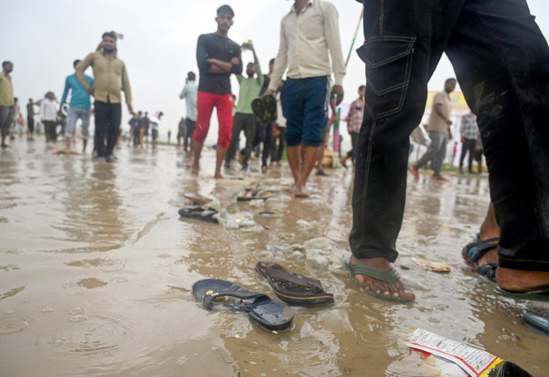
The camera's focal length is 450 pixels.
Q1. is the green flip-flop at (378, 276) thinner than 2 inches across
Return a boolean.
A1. false

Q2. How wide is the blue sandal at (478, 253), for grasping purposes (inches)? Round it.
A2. About 4 inches across.

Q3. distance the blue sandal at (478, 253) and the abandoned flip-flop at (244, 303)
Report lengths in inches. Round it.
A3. They're about 33 inches apart.

